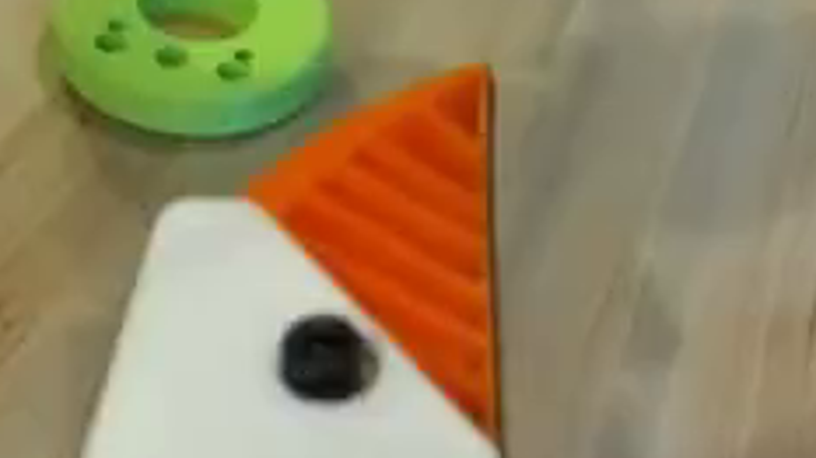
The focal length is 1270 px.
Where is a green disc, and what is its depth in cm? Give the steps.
Pixel: (194, 12)
Endpoints: (54, 33), (327, 33)
Span in the image = 327 - 54 = 273 px
True span ≈ 8.5 cm
Distance = focal length × true span / span in the image = 1270 × 8.5 / 273 = 39.5 cm
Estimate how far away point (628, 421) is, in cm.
34.7
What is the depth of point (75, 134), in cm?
38.5
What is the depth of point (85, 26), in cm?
39.4
